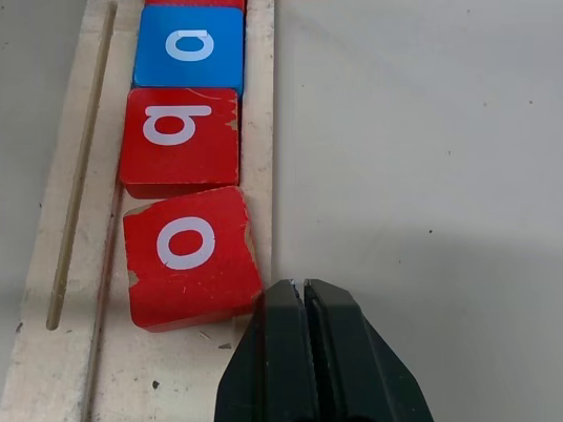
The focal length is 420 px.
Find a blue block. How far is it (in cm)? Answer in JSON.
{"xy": [191, 46], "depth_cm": 12.3}
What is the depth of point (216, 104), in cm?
11.5
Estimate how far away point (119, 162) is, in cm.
11.4
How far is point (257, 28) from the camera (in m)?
0.134
